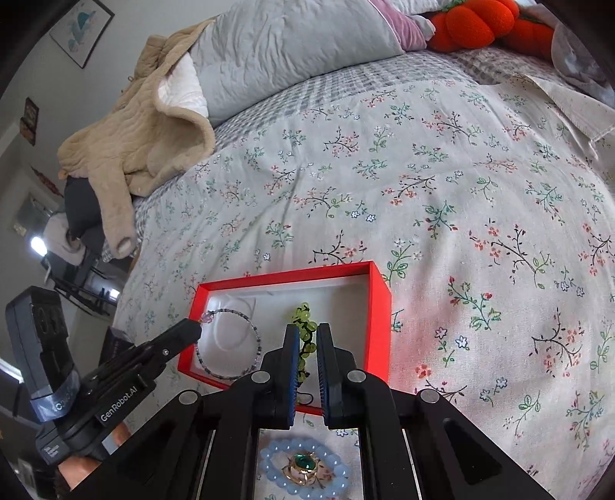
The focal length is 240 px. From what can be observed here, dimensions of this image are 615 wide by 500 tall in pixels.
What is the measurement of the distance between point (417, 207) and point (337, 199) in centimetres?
8.8

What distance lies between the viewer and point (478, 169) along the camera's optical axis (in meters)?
0.187

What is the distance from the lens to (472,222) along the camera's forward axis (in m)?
0.168

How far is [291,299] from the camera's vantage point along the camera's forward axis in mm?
179

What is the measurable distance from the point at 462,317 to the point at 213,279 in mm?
281

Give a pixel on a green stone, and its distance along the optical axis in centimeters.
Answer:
(304,465), 13.7 centimeters

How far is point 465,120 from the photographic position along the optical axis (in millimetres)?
215

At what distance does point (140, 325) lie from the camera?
1.166 feet

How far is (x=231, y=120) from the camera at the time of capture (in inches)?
22.94

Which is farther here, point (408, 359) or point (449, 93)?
point (449, 93)

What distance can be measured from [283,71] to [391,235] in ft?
1.817

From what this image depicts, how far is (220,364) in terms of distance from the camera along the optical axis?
7.44 inches

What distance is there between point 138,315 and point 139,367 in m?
0.355

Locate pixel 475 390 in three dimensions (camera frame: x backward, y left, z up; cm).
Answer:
(-11.8, -11.5, -8.2)

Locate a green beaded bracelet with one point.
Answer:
(304, 315)

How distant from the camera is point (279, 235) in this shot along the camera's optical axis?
0.265 metres

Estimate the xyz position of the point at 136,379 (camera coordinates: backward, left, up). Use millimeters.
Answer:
(-101, 101, -64)

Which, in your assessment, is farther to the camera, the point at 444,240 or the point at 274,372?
the point at 444,240

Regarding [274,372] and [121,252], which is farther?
[121,252]
